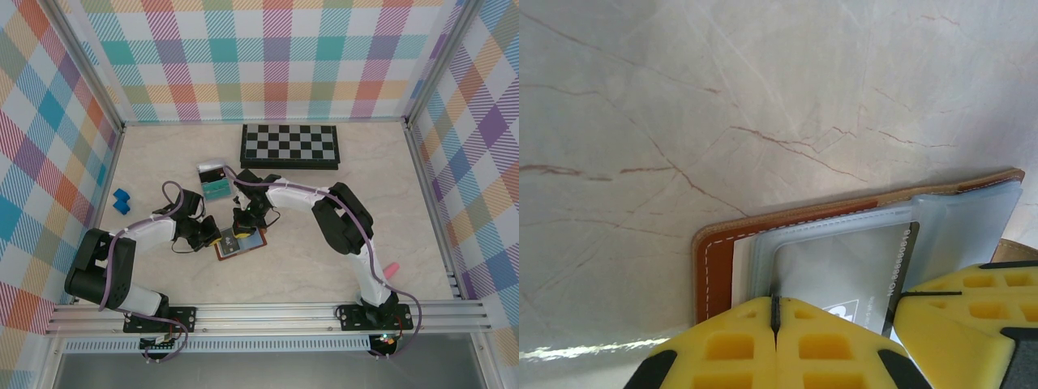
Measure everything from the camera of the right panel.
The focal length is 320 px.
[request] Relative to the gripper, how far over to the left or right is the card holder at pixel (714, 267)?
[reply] Looks like 1.6 cm left.
